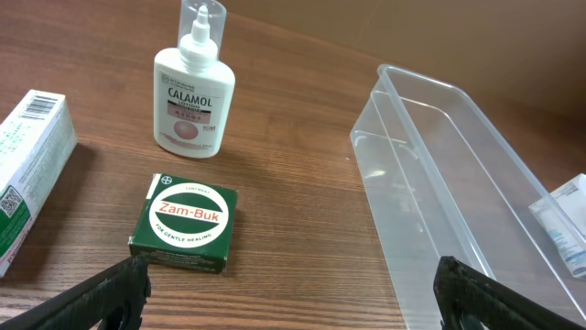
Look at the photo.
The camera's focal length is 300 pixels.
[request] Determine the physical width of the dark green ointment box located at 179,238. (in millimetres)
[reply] 64 mm
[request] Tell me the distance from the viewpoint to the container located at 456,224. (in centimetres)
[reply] 19.9 cm
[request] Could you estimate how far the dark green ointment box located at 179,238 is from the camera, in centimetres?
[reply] 20.4 cm
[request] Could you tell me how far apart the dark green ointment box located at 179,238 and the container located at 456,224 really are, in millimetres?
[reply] 188 mm
